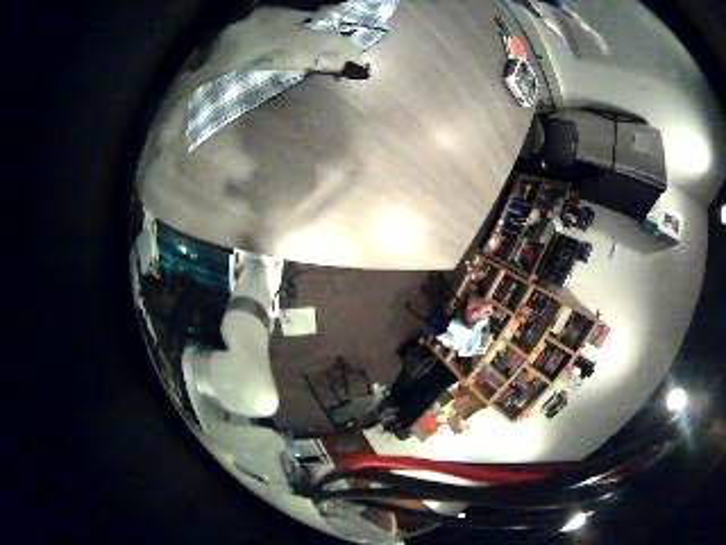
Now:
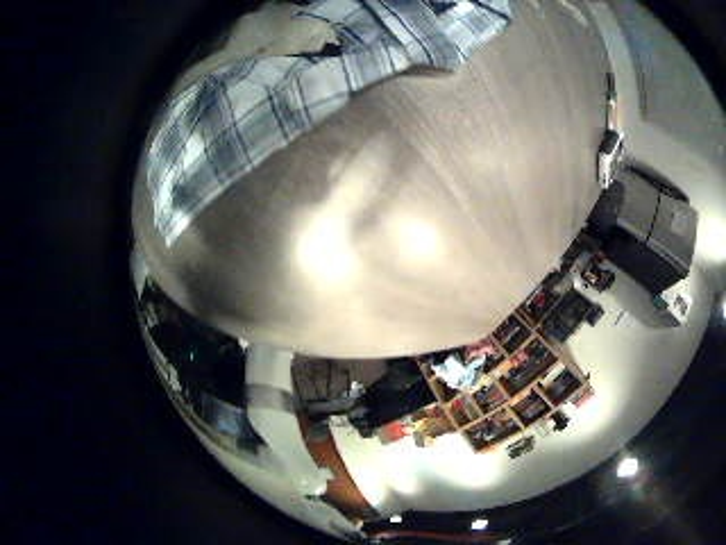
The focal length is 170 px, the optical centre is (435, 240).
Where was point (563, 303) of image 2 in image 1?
[550, 248]
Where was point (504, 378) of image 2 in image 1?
[516, 337]
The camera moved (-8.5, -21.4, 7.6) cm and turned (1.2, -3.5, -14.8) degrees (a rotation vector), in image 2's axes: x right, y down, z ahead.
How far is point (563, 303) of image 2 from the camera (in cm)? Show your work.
In image 1: (550, 248)
Lens distortion: too large to triangulate
Estimated depth ≈ 146.6 cm
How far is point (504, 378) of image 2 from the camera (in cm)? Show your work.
In image 1: (516, 337)
Lens distortion: too large to triangulate
Estimated depth ≈ 151.2 cm
